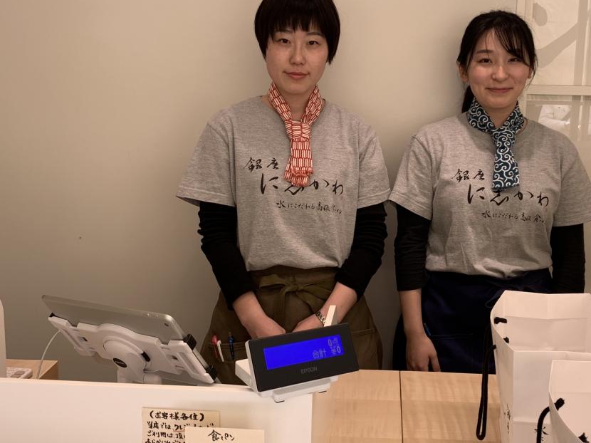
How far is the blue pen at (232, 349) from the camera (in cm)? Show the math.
Opposite edges: (231, 333), (232, 360)
Actual size across the view ≈ 8.6 cm
Size in the image = √((232 − 231)² + (360 − 333)²) = 27 px
Focal length ≈ 600 px
Depth = focal length × actual size / size in the image = 600 × 8.6 / 27 = 191.1 cm
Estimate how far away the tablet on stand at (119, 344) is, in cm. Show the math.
Opposite edges: (43, 296), (217, 382)
Actual size across the view ≈ 34.6 cm
Size in the image = √((217 − 43)² + (382 − 296)²) = 194 px
Depth = focal length × actual size / size in the image = 600 × 34.6 / 194 = 107.0 cm
